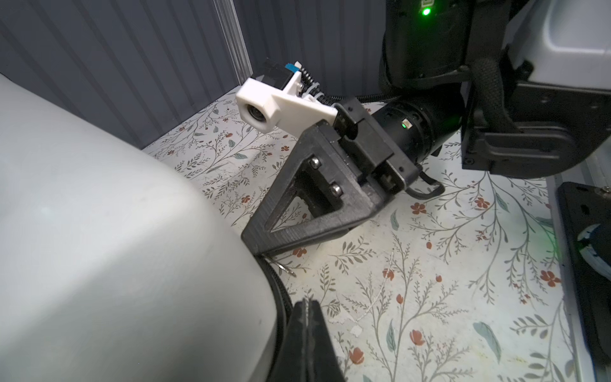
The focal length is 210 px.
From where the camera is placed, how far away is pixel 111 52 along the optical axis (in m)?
0.434

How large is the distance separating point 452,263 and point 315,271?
14.9 centimetres

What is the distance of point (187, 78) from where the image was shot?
571mm

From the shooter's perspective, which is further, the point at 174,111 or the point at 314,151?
the point at 174,111

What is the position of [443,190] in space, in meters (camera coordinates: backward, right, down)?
(-0.285, 0.183, -0.001)

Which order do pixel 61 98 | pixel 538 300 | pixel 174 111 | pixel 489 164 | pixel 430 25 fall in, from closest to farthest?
1. pixel 430 25
2. pixel 489 164
3. pixel 538 300
4. pixel 61 98
5. pixel 174 111

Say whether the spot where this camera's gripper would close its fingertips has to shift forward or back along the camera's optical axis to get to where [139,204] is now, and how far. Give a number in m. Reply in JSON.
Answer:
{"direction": "back", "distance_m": 0.039}

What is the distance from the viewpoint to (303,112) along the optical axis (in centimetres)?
16.8

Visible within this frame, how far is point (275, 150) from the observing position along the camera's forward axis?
0.415 m

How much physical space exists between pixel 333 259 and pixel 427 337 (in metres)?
0.109

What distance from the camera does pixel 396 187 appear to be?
0.129m

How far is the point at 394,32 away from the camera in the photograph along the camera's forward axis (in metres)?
0.145

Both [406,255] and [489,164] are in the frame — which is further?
[406,255]

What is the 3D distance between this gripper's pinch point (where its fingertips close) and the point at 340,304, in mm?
145

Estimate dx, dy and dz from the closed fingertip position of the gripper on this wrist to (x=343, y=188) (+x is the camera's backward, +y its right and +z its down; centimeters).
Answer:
(-4.0, 2.4, -5.3)

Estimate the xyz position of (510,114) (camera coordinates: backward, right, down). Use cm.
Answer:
(-14.2, 13.6, -4.8)

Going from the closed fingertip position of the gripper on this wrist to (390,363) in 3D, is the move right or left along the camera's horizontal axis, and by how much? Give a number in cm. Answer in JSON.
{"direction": "right", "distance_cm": 7.4}

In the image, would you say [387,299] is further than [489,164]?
Yes

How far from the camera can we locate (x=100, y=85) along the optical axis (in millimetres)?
432

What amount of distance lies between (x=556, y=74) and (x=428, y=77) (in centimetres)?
6.5

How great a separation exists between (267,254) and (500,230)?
273mm

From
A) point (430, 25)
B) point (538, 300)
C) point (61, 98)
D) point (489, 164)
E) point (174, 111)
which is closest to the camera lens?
point (430, 25)

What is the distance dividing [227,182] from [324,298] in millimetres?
245

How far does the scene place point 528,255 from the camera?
0.742 feet

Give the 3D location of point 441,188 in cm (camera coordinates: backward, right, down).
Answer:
(-28.8, 18.2, -0.4)

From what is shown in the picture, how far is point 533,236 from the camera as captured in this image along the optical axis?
0.239m

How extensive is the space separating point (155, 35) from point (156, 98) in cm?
12.7
